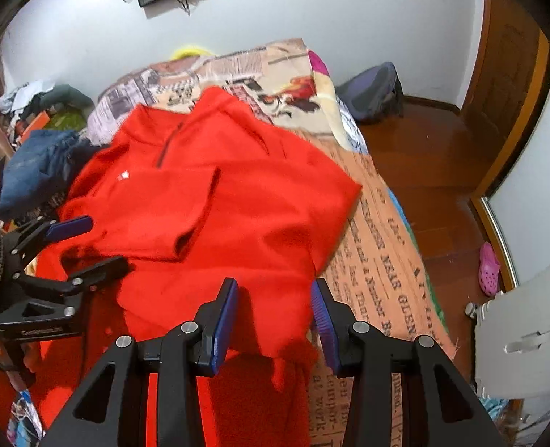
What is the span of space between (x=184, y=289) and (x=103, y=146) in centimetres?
48.1

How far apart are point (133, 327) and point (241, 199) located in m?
0.140

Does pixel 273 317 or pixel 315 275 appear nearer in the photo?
pixel 273 317

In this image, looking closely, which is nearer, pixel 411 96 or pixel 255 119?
pixel 255 119

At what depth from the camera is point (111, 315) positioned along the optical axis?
0.136 metres

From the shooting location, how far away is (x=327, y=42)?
3.291 ft

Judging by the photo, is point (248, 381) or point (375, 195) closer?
point (248, 381)

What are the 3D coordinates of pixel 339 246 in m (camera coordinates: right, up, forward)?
(0.057, -0.020, 0.193)

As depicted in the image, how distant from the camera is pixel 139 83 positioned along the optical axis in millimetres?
506

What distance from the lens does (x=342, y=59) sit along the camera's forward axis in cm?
110.0

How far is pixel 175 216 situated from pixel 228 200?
49 mm

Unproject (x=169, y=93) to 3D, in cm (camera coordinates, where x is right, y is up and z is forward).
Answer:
(-30.3, 37.9, 51.2)

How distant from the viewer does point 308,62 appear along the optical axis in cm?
52.9

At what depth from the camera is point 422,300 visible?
0.503ft

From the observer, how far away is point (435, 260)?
0.704 metres

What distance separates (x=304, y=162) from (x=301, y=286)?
14.4 centimetres

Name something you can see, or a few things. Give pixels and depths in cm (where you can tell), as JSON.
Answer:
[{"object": "pink shoe", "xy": [490, 266]}, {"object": "printed bedspread", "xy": [380, 273], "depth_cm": 17.4}, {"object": "backpack", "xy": [373, 92], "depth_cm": 102.8}]

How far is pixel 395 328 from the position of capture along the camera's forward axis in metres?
0.135
